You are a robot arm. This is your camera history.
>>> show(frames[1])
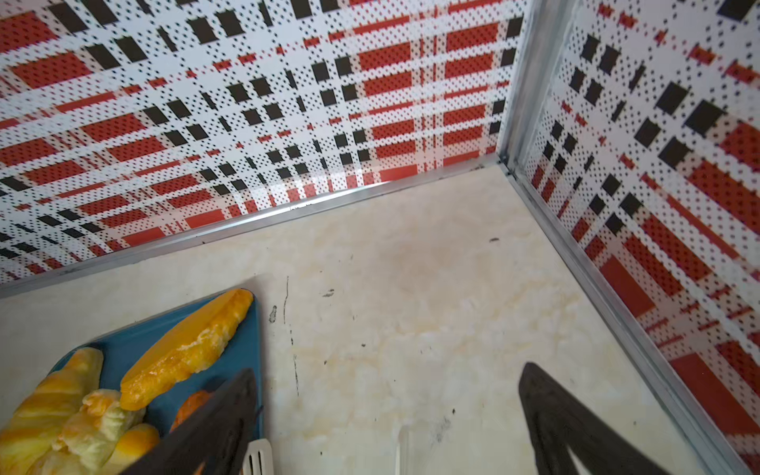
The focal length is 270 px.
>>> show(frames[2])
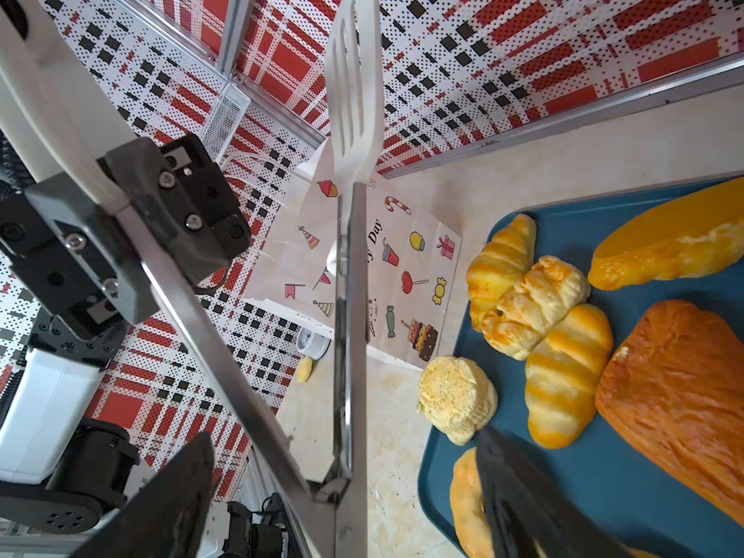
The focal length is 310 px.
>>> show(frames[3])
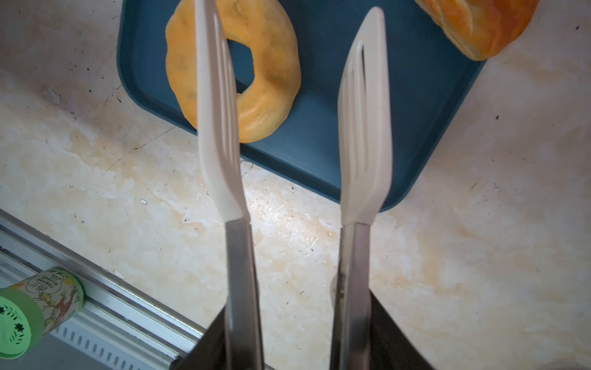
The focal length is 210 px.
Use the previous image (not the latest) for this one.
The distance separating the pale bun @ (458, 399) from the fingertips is 29.7 cm.
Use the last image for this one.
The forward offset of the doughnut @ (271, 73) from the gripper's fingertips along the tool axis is 10.2 cm.
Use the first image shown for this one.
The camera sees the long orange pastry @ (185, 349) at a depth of 27.2 cm.
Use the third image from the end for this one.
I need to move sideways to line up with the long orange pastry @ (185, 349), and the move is 20.3 cm to the left.
